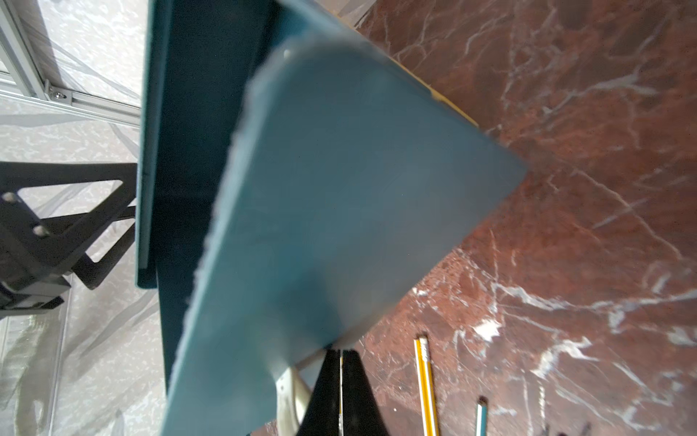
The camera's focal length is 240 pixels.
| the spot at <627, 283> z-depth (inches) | 5.8 |
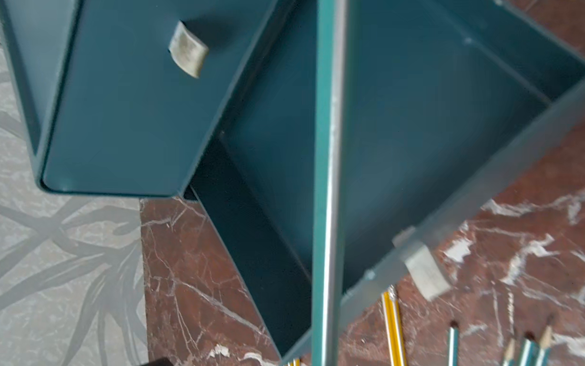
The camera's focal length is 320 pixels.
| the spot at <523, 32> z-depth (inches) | 4.7 |
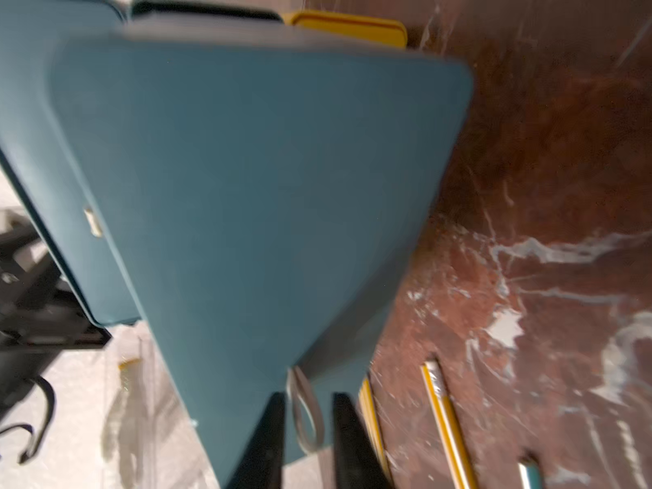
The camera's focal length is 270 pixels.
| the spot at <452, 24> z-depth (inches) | 5.7 |
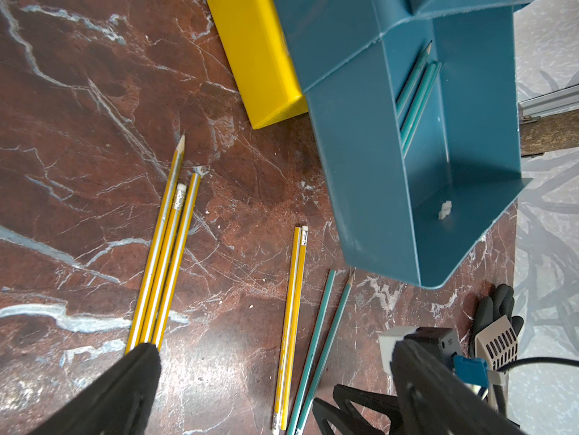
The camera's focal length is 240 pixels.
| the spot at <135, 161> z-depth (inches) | 6.9 |
